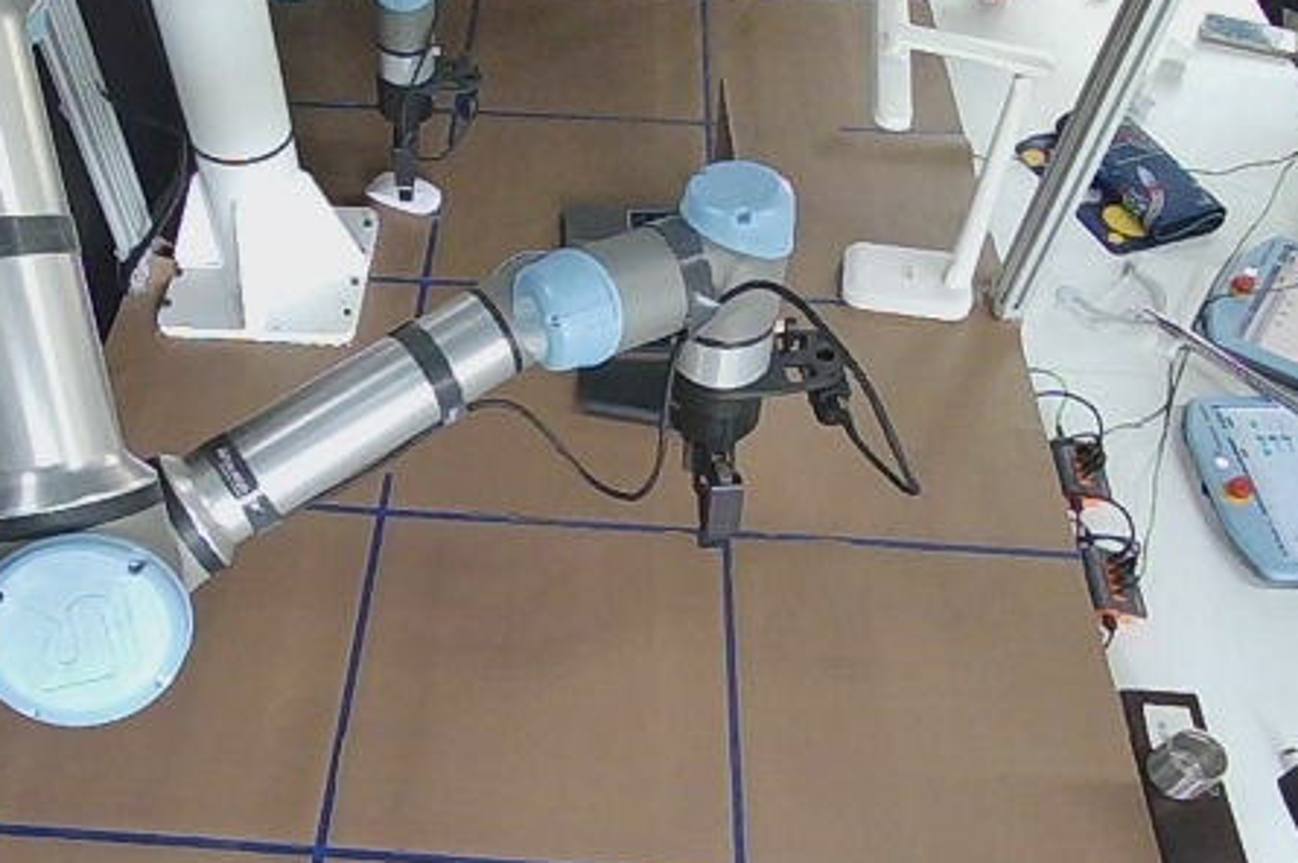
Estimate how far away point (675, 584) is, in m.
1.197
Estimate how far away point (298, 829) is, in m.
1.035
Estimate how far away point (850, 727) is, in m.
1.097
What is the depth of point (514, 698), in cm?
111.5
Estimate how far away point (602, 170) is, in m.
1.629
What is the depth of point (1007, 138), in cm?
127.7
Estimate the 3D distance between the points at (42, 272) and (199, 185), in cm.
86.2
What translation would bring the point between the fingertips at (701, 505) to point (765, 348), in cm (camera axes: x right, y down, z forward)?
1.8, -10.8, -17.3
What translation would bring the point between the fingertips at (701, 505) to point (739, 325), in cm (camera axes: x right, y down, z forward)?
-0.7, -11.8, -20.6
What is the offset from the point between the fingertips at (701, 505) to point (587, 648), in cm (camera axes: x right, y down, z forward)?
-9.1, 14.5, 18.7
